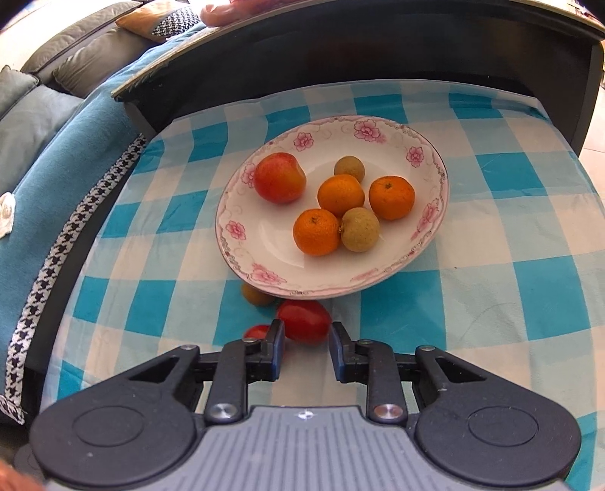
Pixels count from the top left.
Turn the image upside down: which of the brown-green fruit at [360, 226] or the small red tomato at [307, 321] would now appear higher?
=> The small red tomato
If the photo were mistakenly rotated 180 degrees and then flipped left-to-right, which side of centre would the blue-checked cloth at [507, 283] be on, left or right?
=> Right
To drag the blue-checked cloth at [507, 283] toward the centre of the photo, which way should it be pulled, right or left?
=> Left
